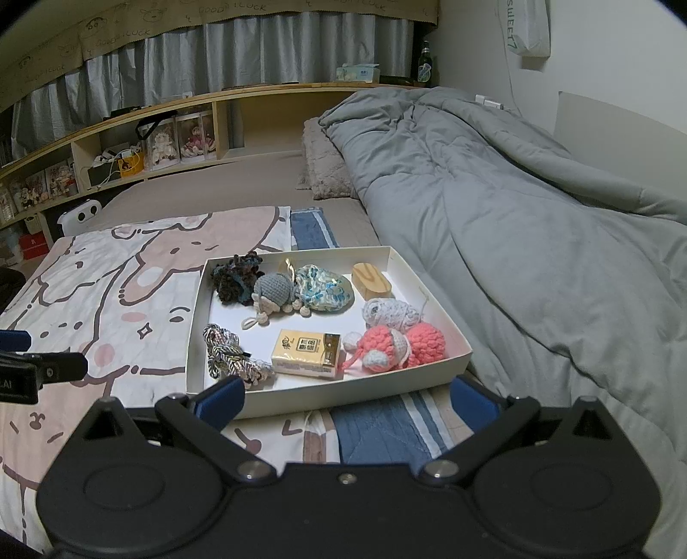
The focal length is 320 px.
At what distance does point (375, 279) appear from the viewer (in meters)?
0.508

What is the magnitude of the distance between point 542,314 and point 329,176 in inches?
29.24

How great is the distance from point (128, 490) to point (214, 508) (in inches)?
0.72

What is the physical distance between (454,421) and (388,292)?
224 mm

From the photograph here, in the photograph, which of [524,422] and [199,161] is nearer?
[524,422]

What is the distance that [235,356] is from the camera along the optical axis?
13.09 inches

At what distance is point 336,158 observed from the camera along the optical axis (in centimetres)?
89.5

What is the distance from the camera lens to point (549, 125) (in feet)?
2.472

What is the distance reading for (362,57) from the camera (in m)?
1.215

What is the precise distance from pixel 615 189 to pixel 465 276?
1.306ft

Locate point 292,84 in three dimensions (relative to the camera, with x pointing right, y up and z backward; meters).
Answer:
(-0.226, 0.829, -1.025)

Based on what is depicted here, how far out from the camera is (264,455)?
276mm

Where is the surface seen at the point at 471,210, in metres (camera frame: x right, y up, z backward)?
(0.201, 0.145, -0.490)

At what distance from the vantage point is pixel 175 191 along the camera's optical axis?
3.048 feet

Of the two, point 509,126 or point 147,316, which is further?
point 509,126

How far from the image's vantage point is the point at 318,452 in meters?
0.279

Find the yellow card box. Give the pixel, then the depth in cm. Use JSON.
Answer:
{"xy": [306, 354], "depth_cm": 35.6}

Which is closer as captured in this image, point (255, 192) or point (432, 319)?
point (432, 319)

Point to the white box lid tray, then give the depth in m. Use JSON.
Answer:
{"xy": [194, 344], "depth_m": 0.344}
